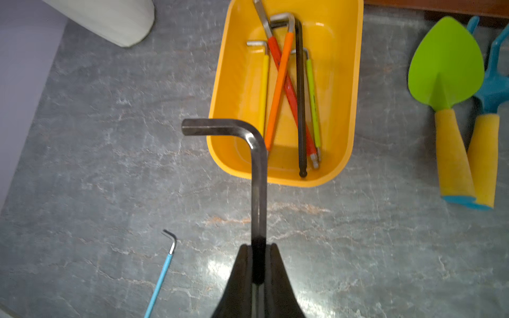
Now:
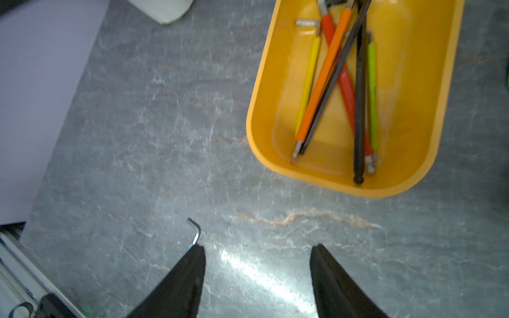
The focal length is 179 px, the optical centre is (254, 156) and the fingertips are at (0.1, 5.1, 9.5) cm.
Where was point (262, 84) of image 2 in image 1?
[219, 98]
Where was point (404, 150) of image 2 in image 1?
[338, 145]
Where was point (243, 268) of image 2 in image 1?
[219, 267]
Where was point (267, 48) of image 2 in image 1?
[219, 67]
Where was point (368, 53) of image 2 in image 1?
[306, 67]
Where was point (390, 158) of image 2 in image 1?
[330, 153]
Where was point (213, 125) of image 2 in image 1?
[180, 139]
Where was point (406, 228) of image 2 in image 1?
[348, 209]
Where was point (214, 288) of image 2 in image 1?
[193, 291]
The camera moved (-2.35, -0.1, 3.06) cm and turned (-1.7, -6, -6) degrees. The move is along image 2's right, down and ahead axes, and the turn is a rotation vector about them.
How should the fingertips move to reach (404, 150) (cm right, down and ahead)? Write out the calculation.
Match in image 1: (338, 145)
Lens distortion: small
Without the rotation = (338, 145) rotated by (1.7, 6, 6) degrees = (363, 149)
Disparity in x = 363 - 404 = -41 px
Pixels from centre = 363 - 254 = 109 px
Depth = (focal length × move right - pixels from centre × move ahead) / disparity = (179 × (-2.35) - 109 × 3.06) / (-41) = (-420.65 - 333.54) / (-41) = -754.19 / (-41) = 18.4 cm
Right of the camera ≈ 15.6 cm
Down from the camera ≈ -0.5 cm
From the fingertips = (right, down, depth) - fingertips = (15.6, -0.5, 18.4) - (0.1, 5.1, 9.5) = (15.5, -5.6, 8.9) cm
Is that point where the fingertips would close? no
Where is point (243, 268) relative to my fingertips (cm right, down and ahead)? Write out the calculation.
Match in image 1: (219, 267)
Lens distortion: small
Without the rotation = (219, 267) rotated by (1.7, 6, 6) degrees = (228, 255)
Disparity in x = 228 - 243 = -15 px
Pixels from centre = 228 - 254 = -26 px
Depth = (focal length × move right - pixels from centre × move ahead) / disparity = (179 × (-2.35) - (-26) × 3.06) / (-15) = (-420.65 - (-79.56)) / (-15) = -341.09 / (-15) = 22.7 cm
Right of the camera ≈ -1.4 cm
Down from the camera ≈ 13.3 cm
From the fingertips = (right, down, depth) - fingertips = (-1.4, 13.3, 22.7) - (0.1, 5.1, 9.5) = (-1.5, 8.2, 13.2) cm
Is that point where the fingertips would close? no
